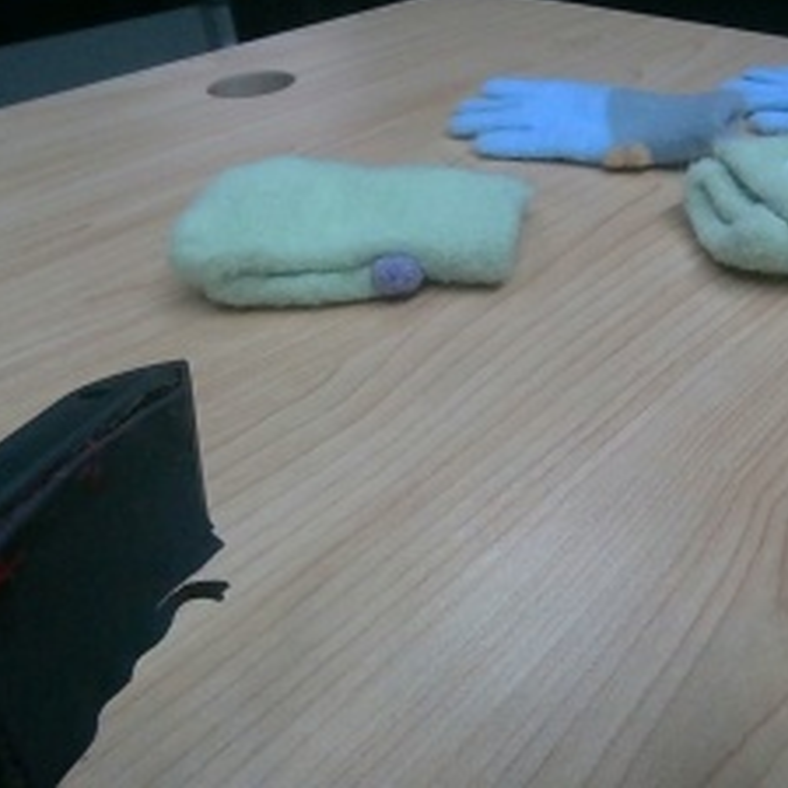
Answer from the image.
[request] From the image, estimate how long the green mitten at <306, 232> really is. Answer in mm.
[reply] About 106 millimetres, I think.
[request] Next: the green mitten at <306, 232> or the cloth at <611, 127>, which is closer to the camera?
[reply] Closer: the green mitten
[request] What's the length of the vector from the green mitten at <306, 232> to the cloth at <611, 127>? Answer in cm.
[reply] My estimate is 15.1 centimetres.
